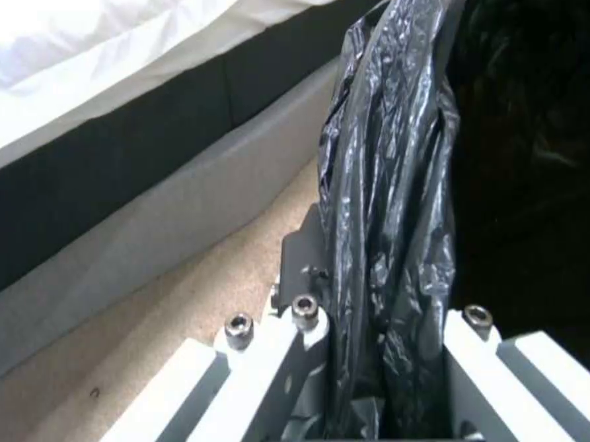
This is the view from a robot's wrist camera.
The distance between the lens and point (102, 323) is 59 cm.
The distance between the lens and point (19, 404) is 50 cm.
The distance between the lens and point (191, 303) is 61 cm.
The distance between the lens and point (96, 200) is 49 cm.
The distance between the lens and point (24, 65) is 34 cm.
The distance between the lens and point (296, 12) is 71 cm.
